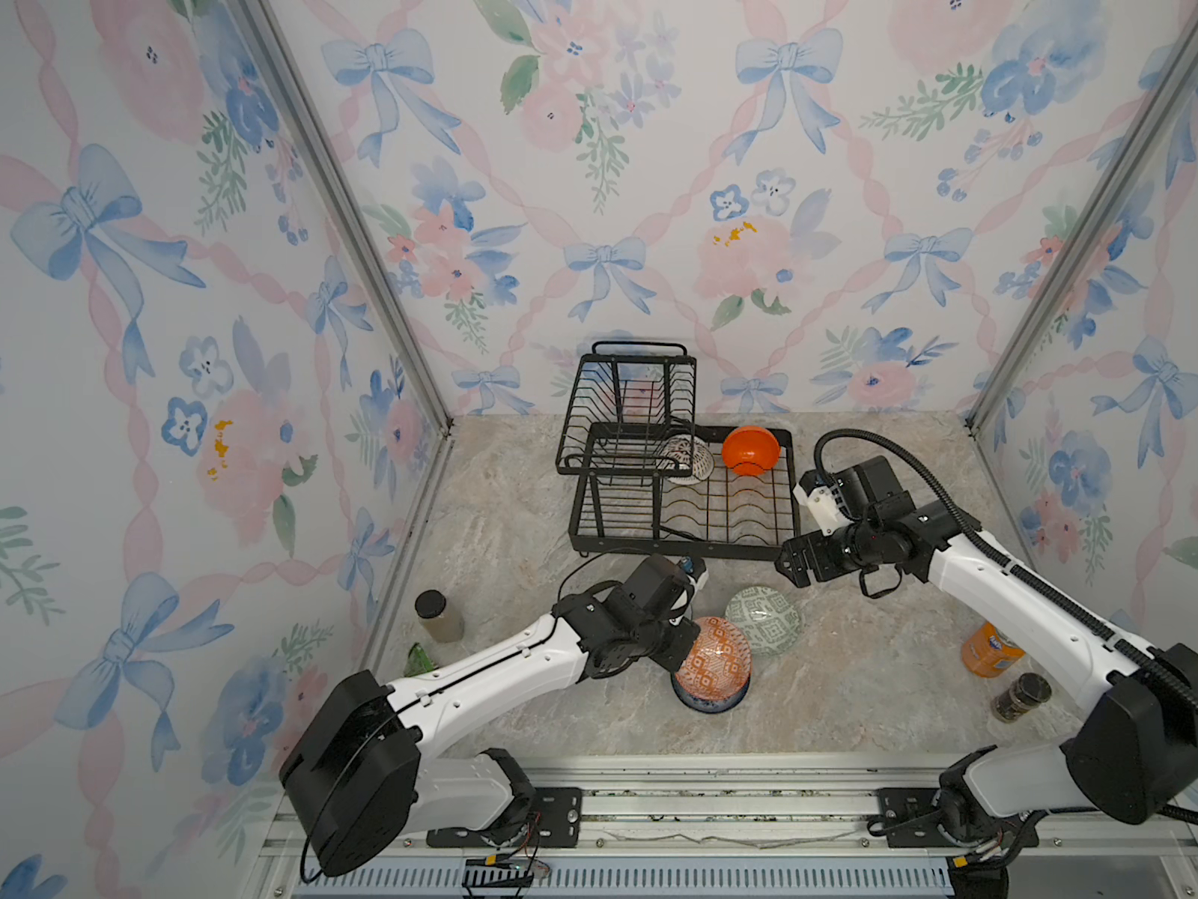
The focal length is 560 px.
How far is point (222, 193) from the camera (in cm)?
66.1
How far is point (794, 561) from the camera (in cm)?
74.4
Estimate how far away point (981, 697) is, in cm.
86.3
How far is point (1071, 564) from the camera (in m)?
0.980
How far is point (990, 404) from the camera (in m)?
1.196
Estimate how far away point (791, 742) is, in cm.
81.8
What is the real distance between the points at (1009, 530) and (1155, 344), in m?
0.412
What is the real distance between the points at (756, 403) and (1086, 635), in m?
0.849
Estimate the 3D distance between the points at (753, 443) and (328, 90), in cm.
84.7
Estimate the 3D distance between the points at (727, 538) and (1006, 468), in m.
0.641
